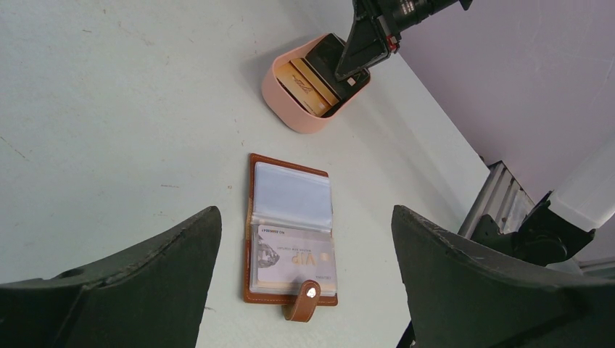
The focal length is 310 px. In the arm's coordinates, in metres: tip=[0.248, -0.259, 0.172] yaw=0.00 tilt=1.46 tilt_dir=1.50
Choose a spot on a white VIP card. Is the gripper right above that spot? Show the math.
White VIP card: pixel (295, 257)
Going straight down, the gripper lands at: (209, 282)
Offset right in the image ≈ 0.078 m
Offset up in the image ≈ 0.031 m
Image right, in the arm's axes = (cos(yaw), sin(yaw)) = (cos(0.00), sin(0.00)) = (1.000, 0.000)
Image up, in the arm's axes = (-sin(yaw), cos(yaw)) = (0.000, 1.000)
Move = offset right × image right + offset up × image up = 0.078 × (1.000, 0.000) + 0.031 × (0.000, 1.000) = (0.078, 0.031) m
Goal = tip + move = (0.248, -0.259) + (0.078, 0.031) = (0.326, -0.228) m
Length of the move = √(0.078² + 0.031²) = 0.084 m
Lined up (within 0.02 m)? 0.084 ≥ 0.02, so no
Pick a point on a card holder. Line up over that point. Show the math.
Card holder: pixel (302, 300)
Going straight down, the gripper lands at: (209, 282)
Offset right in the image ≈ 0.081 m
Offset up in the image ≈ -0.011 m
Image right, in the arm's axes = (cos(yaw), sin(yaw)) = (cos(0.00), sin(0.00)) = (1.000, 0.000)
Image up, in the arm's axes = (-sin(yaw), cos(yaw)) = (0.000, 1.000)
Move = offset right × image right + offset up × image up = 0.081 × (1.000, 0.000) + (-0.011) × (0.000, 1.000) = (0.081, -0.011) m
Goal = tip + move = (0.248, -0.259) + (0.081, -0.011) = (0.329, -0.270) m
Length of the move = √(0.081² + (-0.011)²) = 0.082 m
Lined up already (within 0.02 m)? 0.082 ≥ 0.02, so no
